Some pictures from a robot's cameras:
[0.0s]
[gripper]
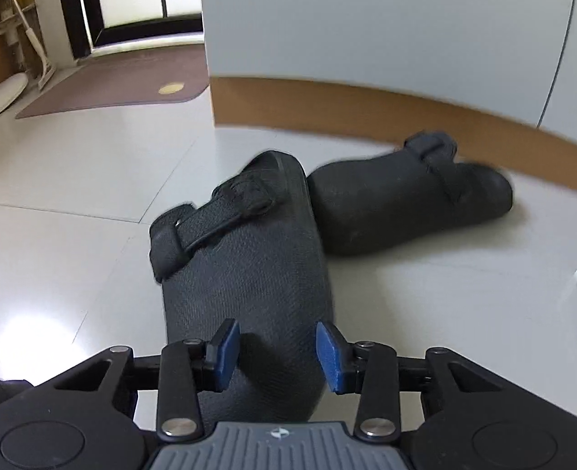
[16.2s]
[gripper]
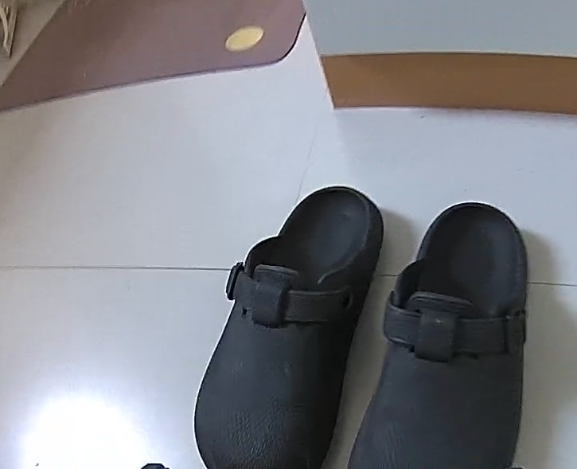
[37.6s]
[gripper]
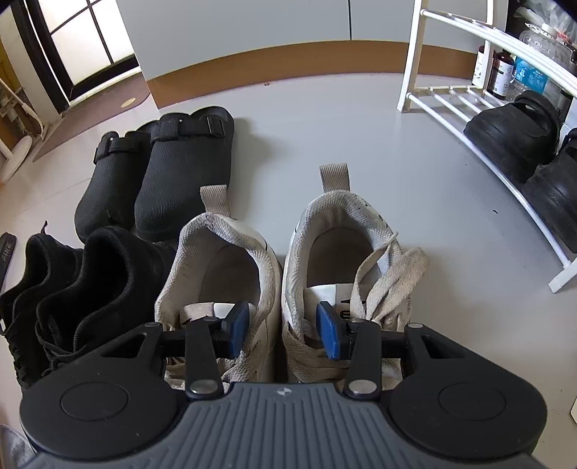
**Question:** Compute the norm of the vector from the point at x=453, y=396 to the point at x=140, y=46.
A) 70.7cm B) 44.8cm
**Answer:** A

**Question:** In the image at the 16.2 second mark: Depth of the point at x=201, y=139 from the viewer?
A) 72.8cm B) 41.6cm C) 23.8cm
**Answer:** A

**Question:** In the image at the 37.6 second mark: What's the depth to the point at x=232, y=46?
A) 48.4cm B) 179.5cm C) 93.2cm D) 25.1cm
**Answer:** A

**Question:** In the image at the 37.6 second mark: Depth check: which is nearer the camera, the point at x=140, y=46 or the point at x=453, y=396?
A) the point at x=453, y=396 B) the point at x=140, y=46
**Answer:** A

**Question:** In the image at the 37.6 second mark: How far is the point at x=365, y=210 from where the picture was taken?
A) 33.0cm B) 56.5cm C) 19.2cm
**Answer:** C

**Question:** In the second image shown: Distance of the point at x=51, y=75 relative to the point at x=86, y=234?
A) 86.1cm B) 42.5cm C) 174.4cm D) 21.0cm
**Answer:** B

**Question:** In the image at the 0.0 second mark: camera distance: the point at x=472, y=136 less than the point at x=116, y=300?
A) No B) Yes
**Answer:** A

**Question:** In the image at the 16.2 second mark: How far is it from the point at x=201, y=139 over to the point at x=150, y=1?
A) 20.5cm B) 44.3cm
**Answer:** B

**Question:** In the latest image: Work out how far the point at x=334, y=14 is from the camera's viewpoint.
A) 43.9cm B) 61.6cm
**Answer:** A

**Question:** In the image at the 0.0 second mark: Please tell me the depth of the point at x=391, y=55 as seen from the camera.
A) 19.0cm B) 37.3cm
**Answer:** B

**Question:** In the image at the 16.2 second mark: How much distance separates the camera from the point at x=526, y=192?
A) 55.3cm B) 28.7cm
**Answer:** A

